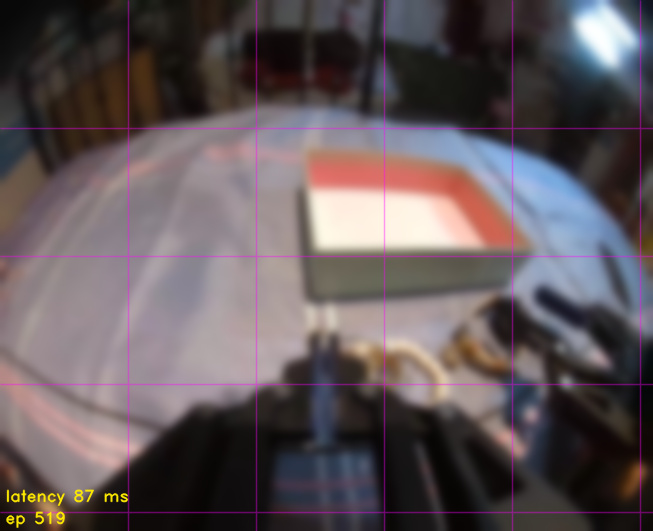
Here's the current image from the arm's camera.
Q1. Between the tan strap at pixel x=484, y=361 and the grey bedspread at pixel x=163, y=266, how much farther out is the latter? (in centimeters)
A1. 4.4

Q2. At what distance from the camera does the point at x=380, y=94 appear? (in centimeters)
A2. 112.8

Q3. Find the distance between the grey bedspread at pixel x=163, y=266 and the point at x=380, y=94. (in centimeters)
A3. 145.7

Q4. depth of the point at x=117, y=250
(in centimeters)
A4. 19.3

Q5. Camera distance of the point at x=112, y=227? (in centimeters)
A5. 21.3

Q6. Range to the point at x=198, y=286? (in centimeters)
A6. 17.5

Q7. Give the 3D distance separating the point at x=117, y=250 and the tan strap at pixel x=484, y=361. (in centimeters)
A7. 34.0

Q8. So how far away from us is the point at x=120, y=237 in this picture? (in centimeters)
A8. 20.4

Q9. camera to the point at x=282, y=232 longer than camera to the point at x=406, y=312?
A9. Yes.

